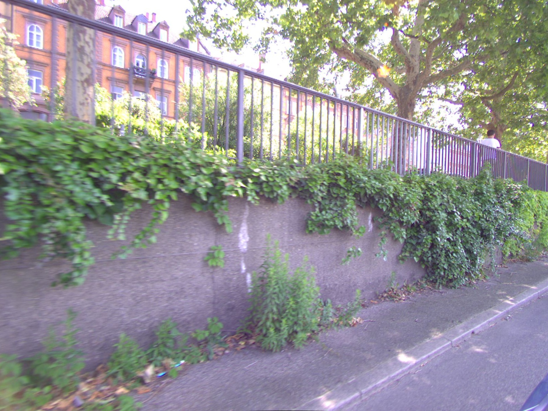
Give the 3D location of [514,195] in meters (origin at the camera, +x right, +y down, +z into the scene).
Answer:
(4.83, -0.20, 6.61)

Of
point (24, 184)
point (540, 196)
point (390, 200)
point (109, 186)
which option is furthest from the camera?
point (540, 196)

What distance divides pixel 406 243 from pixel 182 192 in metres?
3.79

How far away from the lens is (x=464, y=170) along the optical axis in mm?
6909

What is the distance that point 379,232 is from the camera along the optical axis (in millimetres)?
4784

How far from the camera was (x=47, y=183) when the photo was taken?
2152 mm

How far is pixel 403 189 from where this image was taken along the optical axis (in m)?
4.85

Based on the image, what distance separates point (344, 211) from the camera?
12.8 feet

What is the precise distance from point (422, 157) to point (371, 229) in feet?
6.67

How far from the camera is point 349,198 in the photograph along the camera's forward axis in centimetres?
403

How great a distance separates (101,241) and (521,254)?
32.0 feet

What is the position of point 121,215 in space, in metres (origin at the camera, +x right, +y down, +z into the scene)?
(-1.18, 0.07, 2.70)

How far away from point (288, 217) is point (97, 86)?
2.12 m

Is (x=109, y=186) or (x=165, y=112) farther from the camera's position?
(x=165, y=112)

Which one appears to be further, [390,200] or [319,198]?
[390,200]

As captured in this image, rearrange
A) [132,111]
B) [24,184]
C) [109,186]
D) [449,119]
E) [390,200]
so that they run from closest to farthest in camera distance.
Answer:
[24,184] → [109,186] → [132,111] → [390,200] → [449,119]

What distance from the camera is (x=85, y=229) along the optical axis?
2.56m

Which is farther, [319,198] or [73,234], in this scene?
[319,198]

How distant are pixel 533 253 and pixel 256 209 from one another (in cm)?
826

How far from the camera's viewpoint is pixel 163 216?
2659 millimetres

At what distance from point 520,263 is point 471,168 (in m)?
2.68

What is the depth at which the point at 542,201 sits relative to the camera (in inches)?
374

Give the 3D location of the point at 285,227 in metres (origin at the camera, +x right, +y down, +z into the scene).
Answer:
(0.13, 0.23, 3.71)
